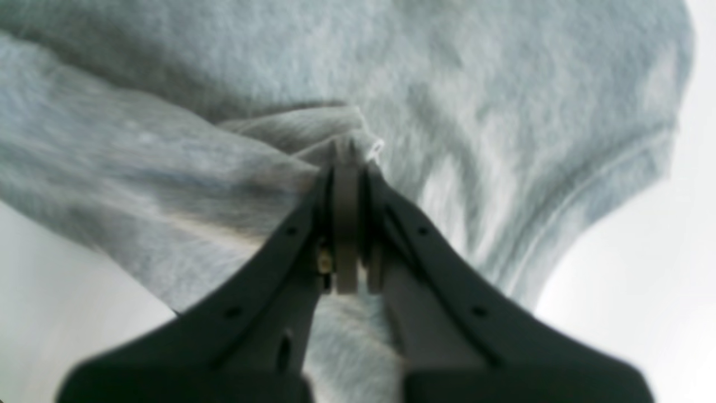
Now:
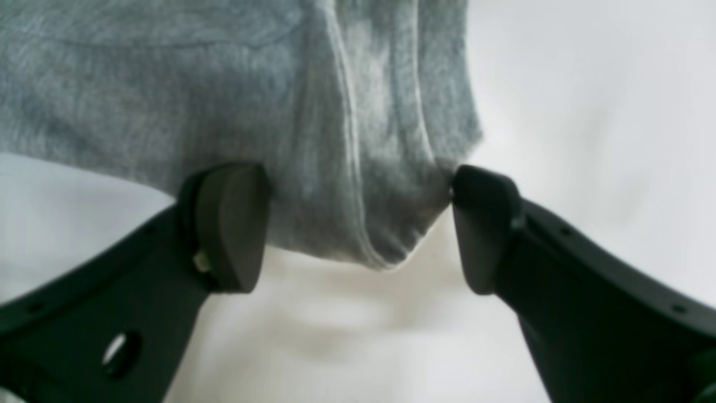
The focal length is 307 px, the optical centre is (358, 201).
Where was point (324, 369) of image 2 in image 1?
out of view
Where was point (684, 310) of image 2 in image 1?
on the gripper
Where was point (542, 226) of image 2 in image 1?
on the gripper
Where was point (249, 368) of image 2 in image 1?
out of view
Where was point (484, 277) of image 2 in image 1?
on the gripper
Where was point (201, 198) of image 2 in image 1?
moved
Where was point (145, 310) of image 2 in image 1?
on the gripper
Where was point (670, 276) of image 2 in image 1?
out of view
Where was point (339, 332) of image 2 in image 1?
out of view
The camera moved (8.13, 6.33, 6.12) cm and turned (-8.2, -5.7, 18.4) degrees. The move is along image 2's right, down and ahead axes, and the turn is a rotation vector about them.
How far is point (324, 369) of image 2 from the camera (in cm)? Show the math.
Same point in image 1: out of view, so can't triangulate
Depth by eye ≈ 14.3 cm
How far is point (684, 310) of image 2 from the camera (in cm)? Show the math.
Same point in image 1: it moves with the camera, so can't triangulate
Depth by eye ≈ 4.8 cm
